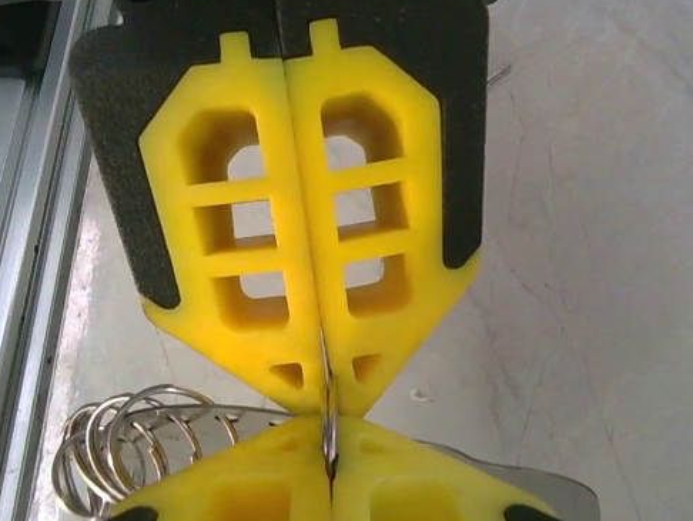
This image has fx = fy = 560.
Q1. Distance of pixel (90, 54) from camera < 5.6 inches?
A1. yes

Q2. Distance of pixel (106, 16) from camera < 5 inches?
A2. no

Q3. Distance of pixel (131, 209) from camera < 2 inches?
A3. no

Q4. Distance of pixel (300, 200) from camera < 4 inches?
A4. yes

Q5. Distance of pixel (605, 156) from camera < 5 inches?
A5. no

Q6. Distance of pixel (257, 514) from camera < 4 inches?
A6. yes

